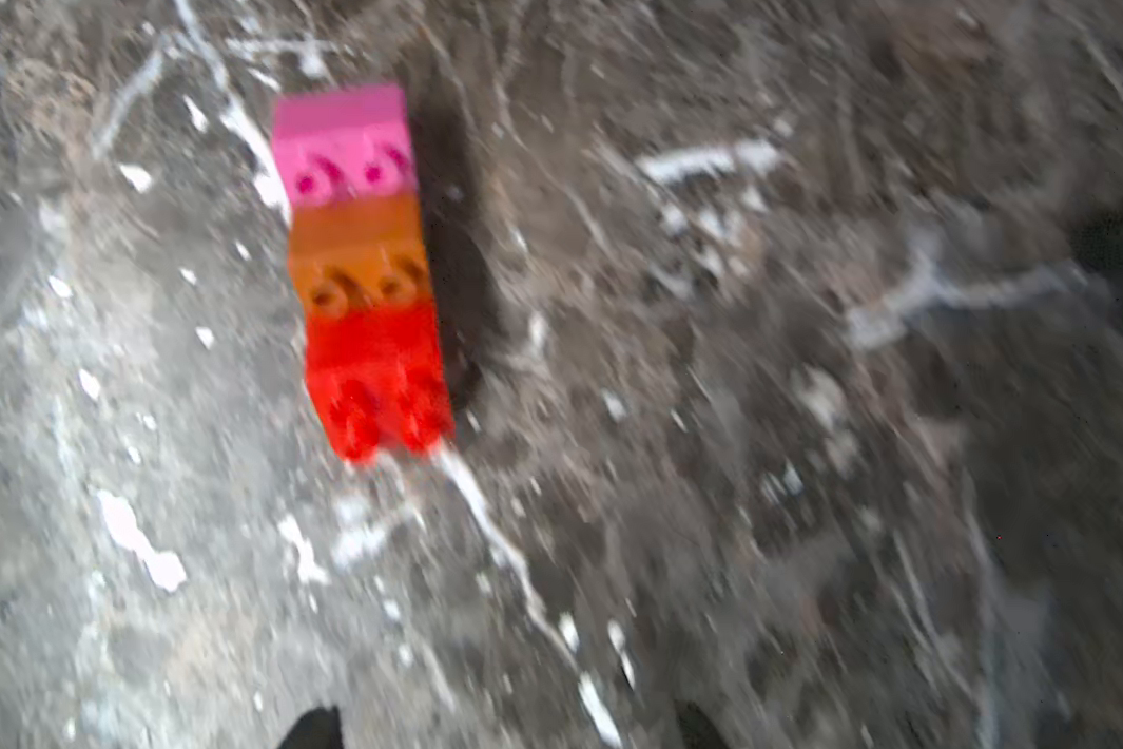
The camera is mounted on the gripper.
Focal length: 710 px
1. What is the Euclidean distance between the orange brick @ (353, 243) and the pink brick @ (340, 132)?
roughly 0.024 metres
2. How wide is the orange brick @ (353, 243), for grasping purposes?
roughly 0.031 metres
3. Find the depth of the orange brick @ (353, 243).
roughly 0.163 metres
